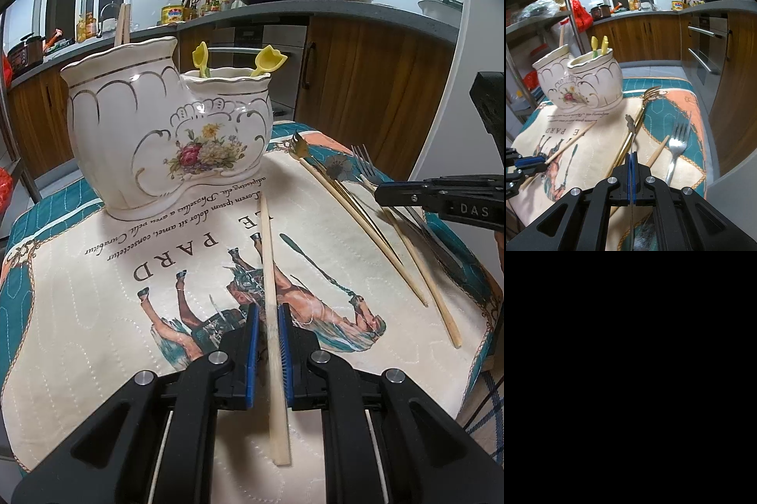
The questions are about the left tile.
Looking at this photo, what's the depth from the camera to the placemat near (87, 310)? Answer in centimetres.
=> 12.3
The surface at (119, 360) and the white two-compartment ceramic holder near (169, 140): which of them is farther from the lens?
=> white two-compartment ceramic holder near (169, 140)
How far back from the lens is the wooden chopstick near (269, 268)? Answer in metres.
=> 0.147
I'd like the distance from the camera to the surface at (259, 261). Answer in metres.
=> 0.156
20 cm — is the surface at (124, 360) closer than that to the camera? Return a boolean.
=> True
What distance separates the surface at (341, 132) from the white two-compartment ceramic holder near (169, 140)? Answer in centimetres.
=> 55.6
